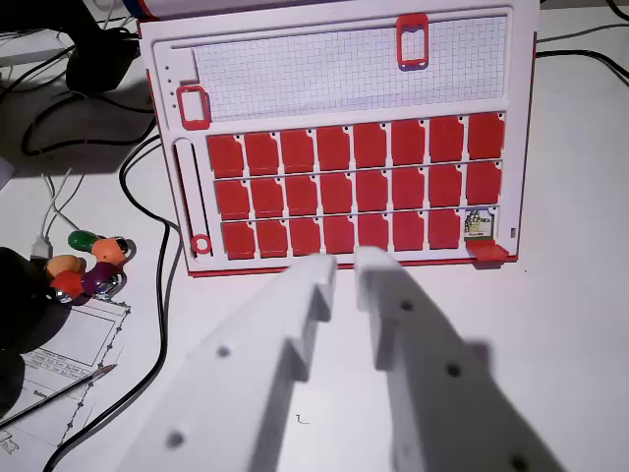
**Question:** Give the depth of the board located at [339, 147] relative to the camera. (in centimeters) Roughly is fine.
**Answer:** 29 centimetres.

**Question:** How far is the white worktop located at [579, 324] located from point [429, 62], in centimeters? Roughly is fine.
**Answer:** 25 centimetres.

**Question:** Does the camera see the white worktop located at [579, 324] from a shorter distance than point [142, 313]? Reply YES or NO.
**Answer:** YES.

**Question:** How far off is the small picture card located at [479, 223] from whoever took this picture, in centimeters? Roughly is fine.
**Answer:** 30 centimetres.

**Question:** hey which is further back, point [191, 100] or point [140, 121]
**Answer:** Point [140, 121].

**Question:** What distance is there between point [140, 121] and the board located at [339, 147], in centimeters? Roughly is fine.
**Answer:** 32 centimetres.

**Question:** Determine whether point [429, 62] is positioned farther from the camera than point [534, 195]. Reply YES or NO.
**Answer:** NO.

